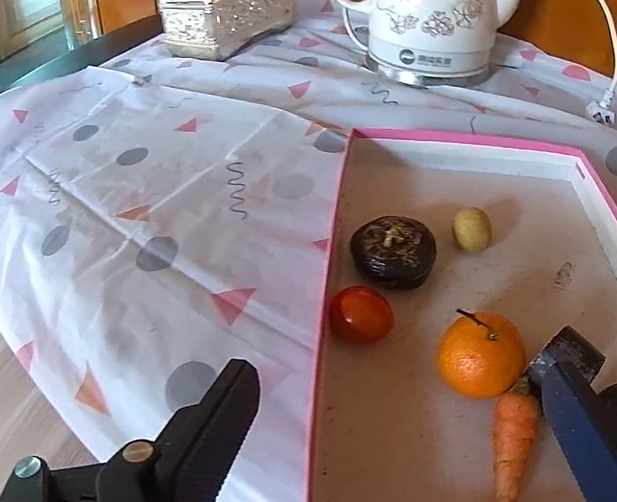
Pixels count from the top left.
Say whether pixel (x=81, y=394) sits closer to the lens than pixel (x=342, y=68) does.
Answer:
Yes
Next, the distance between the white kettle at (x=431, y=8) and pixel (x=577, y=43). (in cm) Leave out the unit.
Answer:
22.0
Of the two, pixel (x=284, y=207) and the white kettle at (x=431, y=8), which is closest to the camera?
Answer:
pixel (x=284, y=207)
Compared to pixel (x=454, y=367), how much farther from the lens is pixel (x=406, y=284), in cm? Leave out the unit.
Answer:
5.2
Need depth of pixel (x=478, y=80) from the camera. (in cm) Leave out the unit.
Answer:
43.3
How far away from the viewer does pixel (x=577, y=43) sit, in cm? Leave out the unit.
Answer:
41.2
Between pixel (x=284, y=207) and pixel (x=342, y=68), how far is it, in cm? Leave out the unit.
Answer:
25.2
